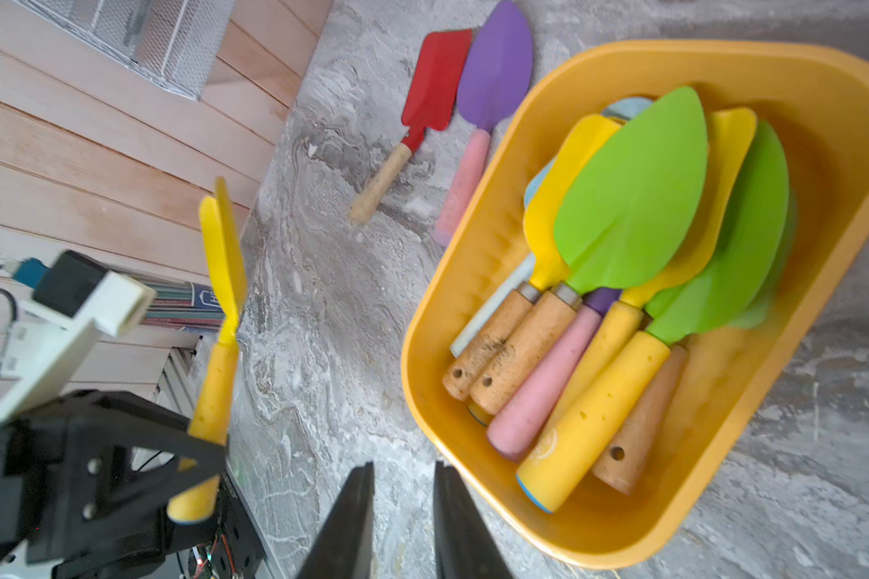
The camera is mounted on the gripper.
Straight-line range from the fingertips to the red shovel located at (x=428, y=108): 0.348m.
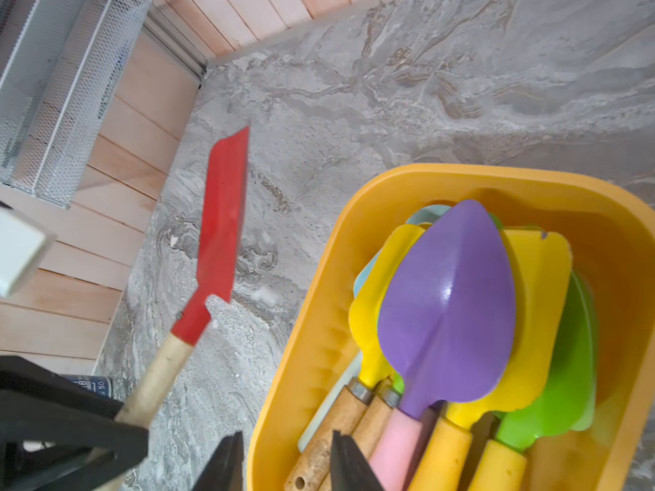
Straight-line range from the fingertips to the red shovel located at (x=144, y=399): 0.103m.
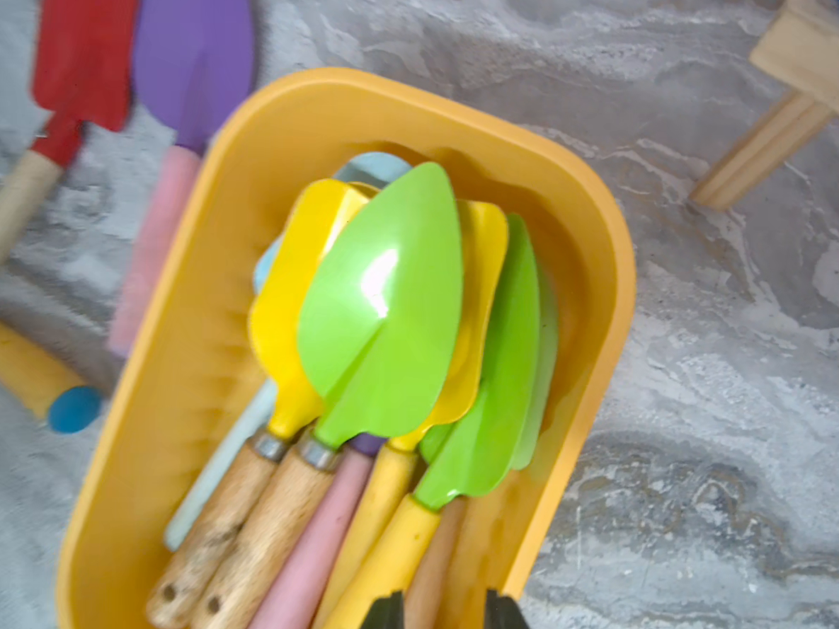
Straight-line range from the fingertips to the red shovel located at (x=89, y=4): 0.339m.
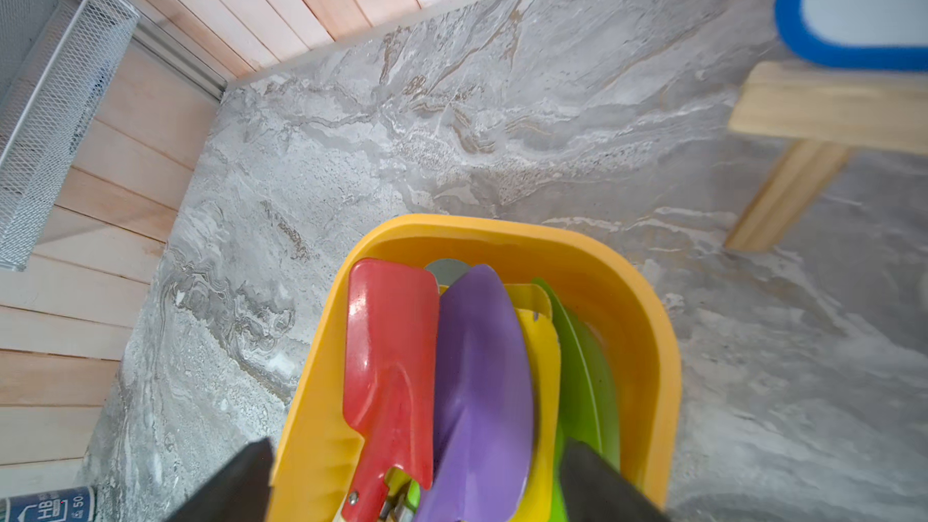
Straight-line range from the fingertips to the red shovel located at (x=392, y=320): 0.056m.
